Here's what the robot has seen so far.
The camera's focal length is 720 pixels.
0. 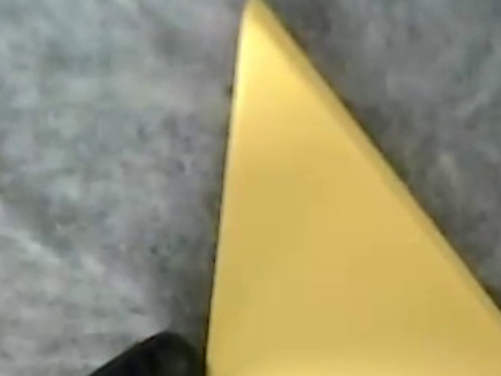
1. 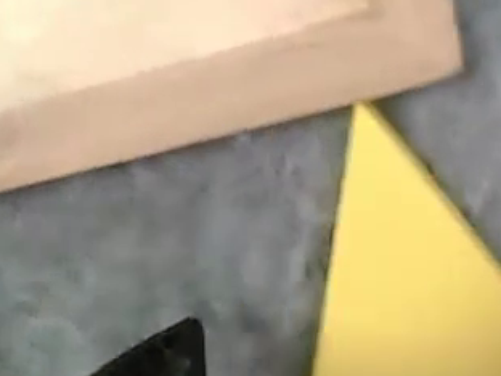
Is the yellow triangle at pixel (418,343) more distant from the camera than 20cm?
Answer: No
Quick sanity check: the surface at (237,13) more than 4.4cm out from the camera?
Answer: Yes
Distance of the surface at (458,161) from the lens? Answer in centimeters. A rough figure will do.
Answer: 12cm
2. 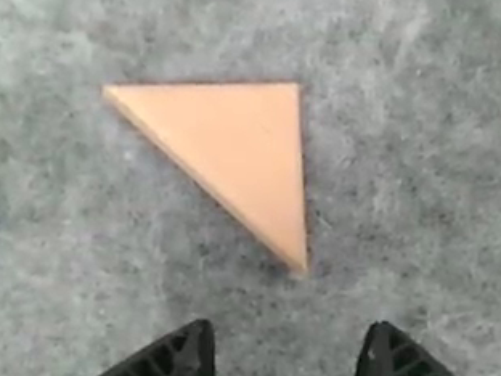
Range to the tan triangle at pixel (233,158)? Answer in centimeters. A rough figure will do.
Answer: 13cm
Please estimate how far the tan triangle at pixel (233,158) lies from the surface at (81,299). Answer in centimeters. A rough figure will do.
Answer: 4cm
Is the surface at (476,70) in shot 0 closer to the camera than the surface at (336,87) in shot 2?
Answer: Yes
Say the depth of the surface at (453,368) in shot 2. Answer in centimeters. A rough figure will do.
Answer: 14cm
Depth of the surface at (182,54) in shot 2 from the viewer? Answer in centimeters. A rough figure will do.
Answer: 14cm
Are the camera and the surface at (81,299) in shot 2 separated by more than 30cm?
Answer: No
